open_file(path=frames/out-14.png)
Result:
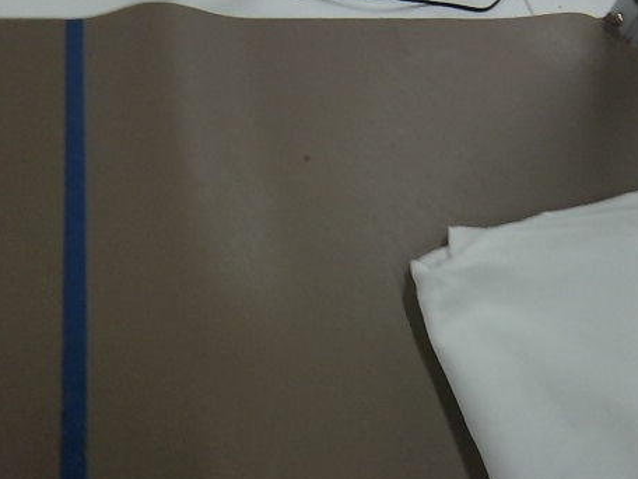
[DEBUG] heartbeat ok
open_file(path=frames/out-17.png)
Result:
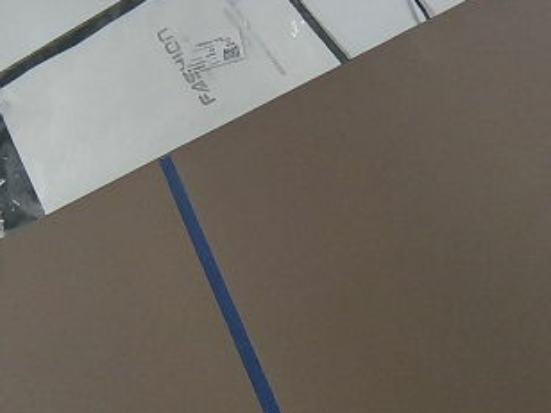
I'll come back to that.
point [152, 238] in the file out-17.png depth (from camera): 60 cm
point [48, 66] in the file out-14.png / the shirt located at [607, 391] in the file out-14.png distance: 35 cm
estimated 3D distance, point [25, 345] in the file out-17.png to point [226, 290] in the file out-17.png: 15 cm
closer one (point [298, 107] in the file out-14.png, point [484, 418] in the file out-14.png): Point [484, 418] in the file out-14.png
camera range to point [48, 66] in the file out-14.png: 37 cm
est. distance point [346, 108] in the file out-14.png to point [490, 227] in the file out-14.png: 11 cm
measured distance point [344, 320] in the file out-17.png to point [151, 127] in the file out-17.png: 34 cm
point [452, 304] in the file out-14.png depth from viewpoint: 33 cm
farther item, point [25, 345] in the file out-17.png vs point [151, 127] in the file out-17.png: Point [151, 127] in the file out-17.png
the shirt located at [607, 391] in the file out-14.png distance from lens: 31 cm
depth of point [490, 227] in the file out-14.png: 36 cm
